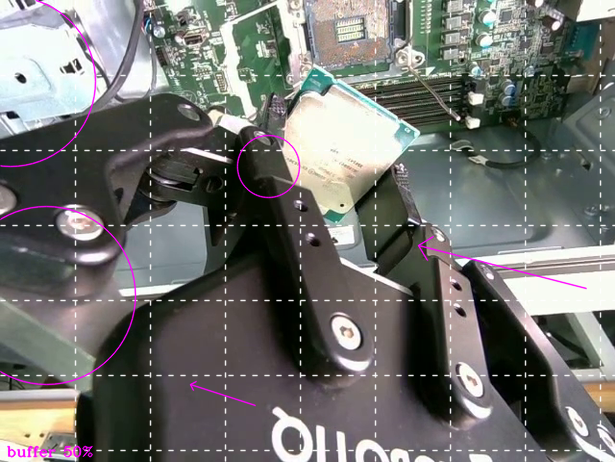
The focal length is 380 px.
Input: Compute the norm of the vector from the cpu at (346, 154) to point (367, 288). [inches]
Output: The distance is about 3 inches.
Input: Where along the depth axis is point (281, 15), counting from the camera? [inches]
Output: Looks like 10 inches.
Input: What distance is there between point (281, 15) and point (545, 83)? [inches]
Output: Estimated: 8 inches.
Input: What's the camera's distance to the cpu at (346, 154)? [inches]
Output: Around 6 inches.
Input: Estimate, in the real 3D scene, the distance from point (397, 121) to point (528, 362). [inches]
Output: About 4 inches, straight-line.
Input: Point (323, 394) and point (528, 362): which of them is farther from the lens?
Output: Point (528, 362) sits farther back.
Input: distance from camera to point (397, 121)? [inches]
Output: It's about 6 inches away.
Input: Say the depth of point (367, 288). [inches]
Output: Around 4 inches.
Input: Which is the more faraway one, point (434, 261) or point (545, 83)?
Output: Looks like point (545, 83).
